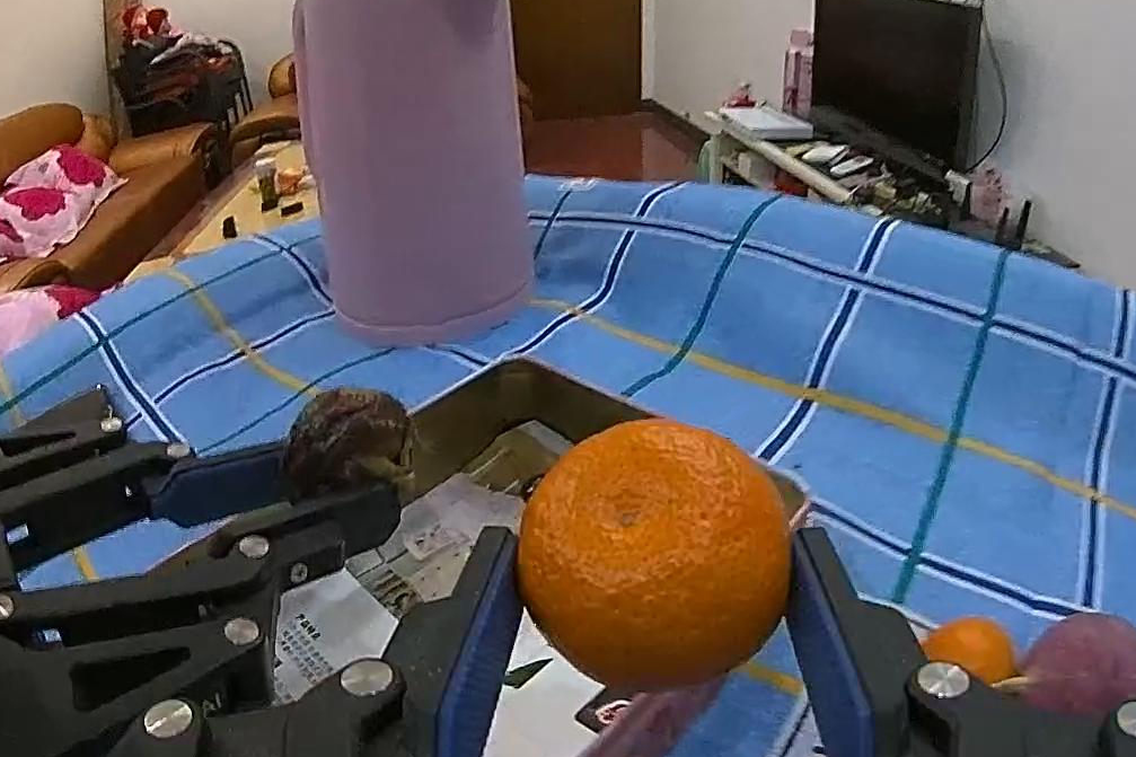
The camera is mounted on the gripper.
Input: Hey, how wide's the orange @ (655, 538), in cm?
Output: I'd say 4.3 cm.
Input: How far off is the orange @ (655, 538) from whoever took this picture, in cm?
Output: I'd estimate 10.0 cm.
